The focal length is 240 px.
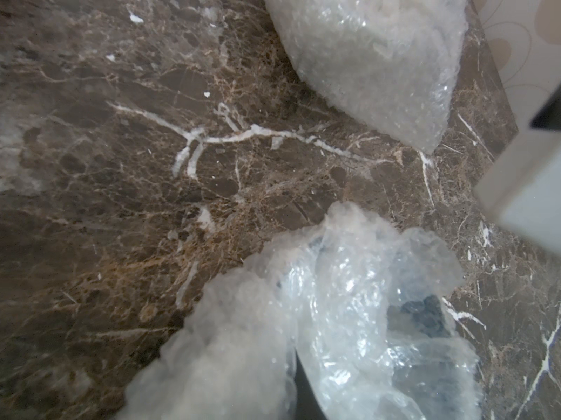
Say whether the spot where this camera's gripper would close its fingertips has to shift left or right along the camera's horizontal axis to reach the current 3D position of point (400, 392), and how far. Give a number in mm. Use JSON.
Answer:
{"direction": "right", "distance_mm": 66}

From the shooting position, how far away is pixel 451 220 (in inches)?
10.58

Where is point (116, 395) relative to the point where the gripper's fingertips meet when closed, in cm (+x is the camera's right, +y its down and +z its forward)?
(-6.3, 2.8, 0.4)

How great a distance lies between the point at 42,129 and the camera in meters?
0.10

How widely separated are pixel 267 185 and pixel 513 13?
581mm

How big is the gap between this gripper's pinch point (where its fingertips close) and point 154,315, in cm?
5.5

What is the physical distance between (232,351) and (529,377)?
1.250 ft

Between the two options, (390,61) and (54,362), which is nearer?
(54,362)

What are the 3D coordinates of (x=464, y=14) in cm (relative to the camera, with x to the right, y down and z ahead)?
(11.7, -11.8, 16.6)

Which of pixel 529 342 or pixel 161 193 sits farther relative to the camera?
pixel 529 342

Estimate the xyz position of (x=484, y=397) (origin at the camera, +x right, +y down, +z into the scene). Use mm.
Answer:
(185, 162, 239)

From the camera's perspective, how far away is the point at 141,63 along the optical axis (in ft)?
0.43

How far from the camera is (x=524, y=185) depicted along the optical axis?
0.182 feet

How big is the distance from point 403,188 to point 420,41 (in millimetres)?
120

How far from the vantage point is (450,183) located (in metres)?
0.28

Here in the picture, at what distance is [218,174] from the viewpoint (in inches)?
5.61

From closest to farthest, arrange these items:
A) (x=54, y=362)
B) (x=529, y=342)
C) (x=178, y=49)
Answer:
(x=54, y=362)
(x=178, y=49)
(x=529, y=342)

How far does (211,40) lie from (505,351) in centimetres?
39.2

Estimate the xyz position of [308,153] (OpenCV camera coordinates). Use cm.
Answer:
(2.0, -4.0, 18.4)

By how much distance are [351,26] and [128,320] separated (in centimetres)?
18.3

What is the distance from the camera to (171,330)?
115 millimetres

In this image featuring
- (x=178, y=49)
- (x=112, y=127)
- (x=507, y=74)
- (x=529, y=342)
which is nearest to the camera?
(x=112, y=127)

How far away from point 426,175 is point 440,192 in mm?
25

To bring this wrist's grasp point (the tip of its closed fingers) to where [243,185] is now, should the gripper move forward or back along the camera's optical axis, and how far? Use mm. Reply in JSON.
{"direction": "forward", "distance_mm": 56}

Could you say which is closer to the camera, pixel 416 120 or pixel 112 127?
pixel 112 127

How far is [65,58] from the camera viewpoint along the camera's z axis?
0.11 m

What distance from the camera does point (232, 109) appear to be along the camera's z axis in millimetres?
157
